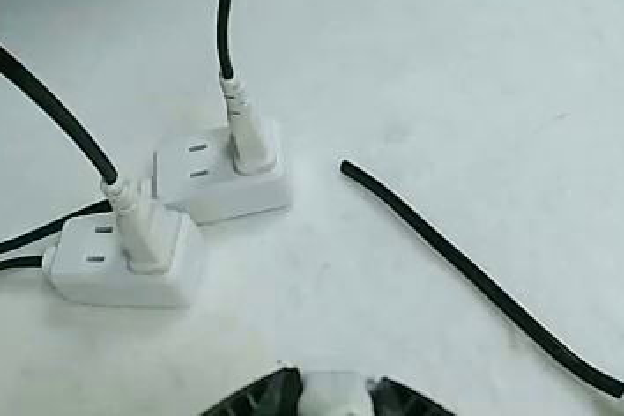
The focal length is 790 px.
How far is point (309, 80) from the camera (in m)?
0.319
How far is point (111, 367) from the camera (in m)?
0.271
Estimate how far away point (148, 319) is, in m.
0.278
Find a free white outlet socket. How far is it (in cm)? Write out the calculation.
Position in the image: (196, 178)
Endpoints: (209, 129), (227, 217)
Apparent size = √((227 - 209)² + (217 - 129)²) = 90 px
Actual size ≈ 3.2 cm
Distance = focal length · actual size / apparent size = 790 · 3.2 / 90 = 28.1 cm
